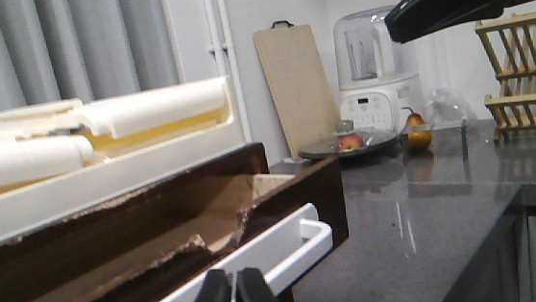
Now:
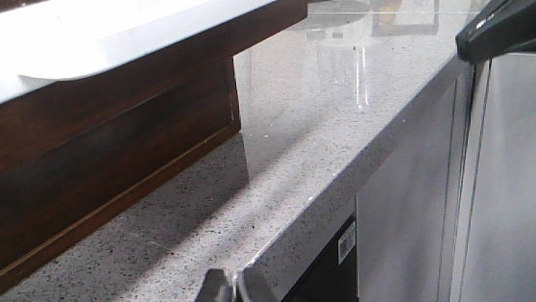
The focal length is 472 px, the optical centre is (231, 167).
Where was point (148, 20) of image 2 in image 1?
out of view
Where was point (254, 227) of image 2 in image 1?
out of view
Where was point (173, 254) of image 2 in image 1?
out of view
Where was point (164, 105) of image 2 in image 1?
out of view
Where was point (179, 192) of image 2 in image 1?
out of view
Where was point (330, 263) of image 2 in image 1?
out of view
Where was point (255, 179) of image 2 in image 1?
out of view
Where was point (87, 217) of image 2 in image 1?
out of view
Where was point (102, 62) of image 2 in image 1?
out of view
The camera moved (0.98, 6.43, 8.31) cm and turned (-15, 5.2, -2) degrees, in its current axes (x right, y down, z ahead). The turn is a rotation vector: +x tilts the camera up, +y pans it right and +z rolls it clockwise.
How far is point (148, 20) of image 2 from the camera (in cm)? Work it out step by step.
Match in image 1: out of view, so can't triangulate
Depth ~ 18.7 cm
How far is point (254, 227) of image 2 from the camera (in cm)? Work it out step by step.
Match in image 1: out of view, so can't triangulate
Depth ~ 32.9 cm
